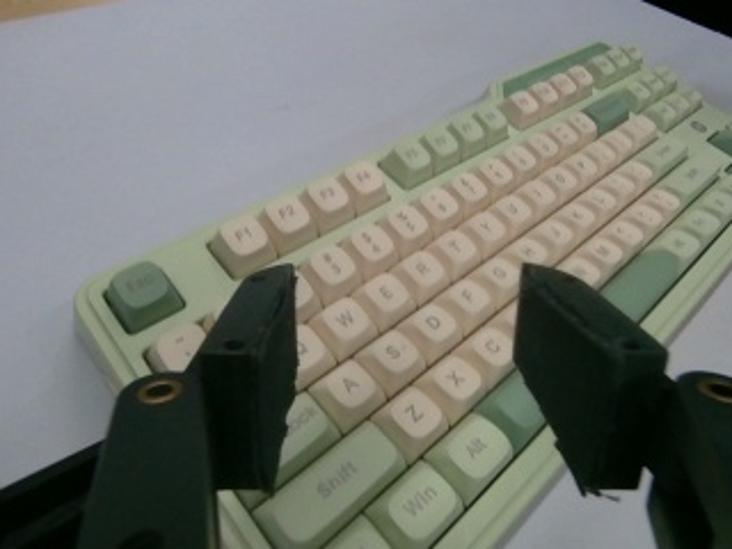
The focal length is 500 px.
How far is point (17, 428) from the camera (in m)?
0.161
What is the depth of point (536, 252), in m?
0.199
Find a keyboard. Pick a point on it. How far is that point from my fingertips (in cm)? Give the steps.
Where the fingertips would meet: pixel (397, 307), depth ≈ 11.4 cm
Keyboard: pixel (591, 174), depth ≈ 23.9 cm
Forward = object depth - fingertip depth = 23.9 - 11.4 = 12.5 cm
Right of the fingertips ≈ 10.5 cm
Down from the fingertips ≈ -5.6 cm
Distance = √(forward² + right² + down²) = √(12.5² + 10.5² + (-5.6)²) = 17.3 cm
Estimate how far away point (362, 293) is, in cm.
17.4
